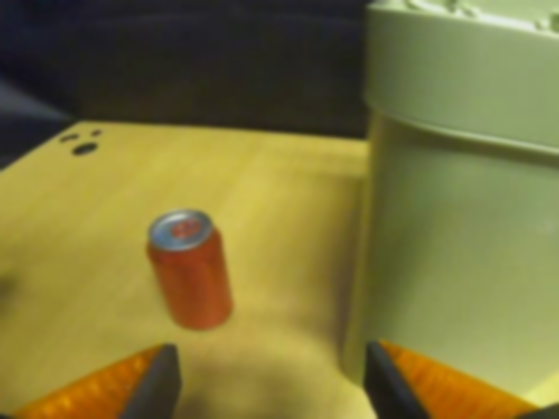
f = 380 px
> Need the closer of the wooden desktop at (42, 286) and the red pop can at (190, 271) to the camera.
the red pop can
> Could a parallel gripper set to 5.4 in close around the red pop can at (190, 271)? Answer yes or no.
yes
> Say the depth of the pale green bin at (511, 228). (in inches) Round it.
approximately 5 in
